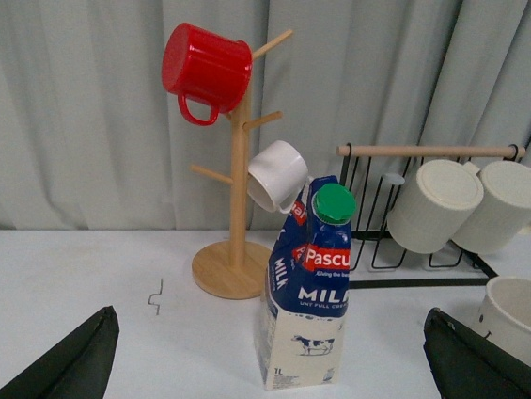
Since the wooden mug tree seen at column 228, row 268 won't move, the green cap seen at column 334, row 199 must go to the left in the image to meet it.
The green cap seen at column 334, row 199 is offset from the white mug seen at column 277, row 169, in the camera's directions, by 1.9cm right, 5.2cm down and 17.9cm back.
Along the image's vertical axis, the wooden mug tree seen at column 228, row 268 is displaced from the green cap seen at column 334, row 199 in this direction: down.
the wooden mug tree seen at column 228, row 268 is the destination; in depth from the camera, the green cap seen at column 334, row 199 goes farther
